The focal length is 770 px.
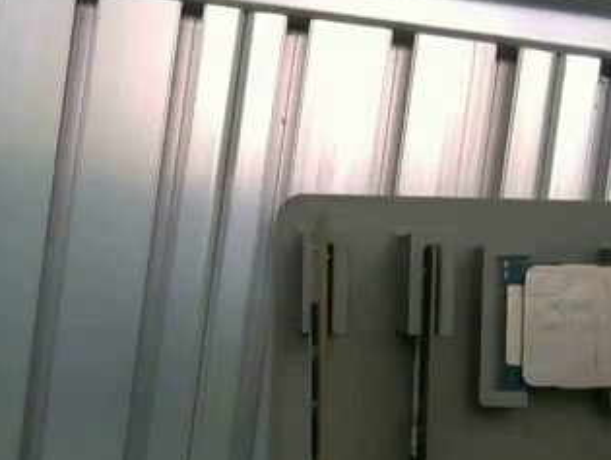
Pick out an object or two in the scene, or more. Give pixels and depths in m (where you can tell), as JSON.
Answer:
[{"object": "ram", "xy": [317, 416]}, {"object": "slatted worktop", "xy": [39, 338], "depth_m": 0.282}]

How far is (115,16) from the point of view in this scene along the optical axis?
0.962 ft

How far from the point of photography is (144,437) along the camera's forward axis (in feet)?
0.920

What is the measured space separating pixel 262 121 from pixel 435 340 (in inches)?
4.10

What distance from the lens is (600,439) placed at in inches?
11.09

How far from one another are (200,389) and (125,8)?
0.146m

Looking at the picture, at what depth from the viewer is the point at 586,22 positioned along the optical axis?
0.995 ft

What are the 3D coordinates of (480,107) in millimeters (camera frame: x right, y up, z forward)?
(66, 46, 298)

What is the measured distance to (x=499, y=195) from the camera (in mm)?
295

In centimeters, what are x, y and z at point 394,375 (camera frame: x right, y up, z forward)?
(3.3, -5.4, 28.0)

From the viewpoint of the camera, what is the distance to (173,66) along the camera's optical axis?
0.966ft

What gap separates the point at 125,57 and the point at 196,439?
0.147 meters

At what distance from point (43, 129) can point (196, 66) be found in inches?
2.46

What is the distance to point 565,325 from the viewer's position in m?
0.272

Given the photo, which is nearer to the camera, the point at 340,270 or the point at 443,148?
the point at 340,270

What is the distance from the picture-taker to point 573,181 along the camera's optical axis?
11.68 inches
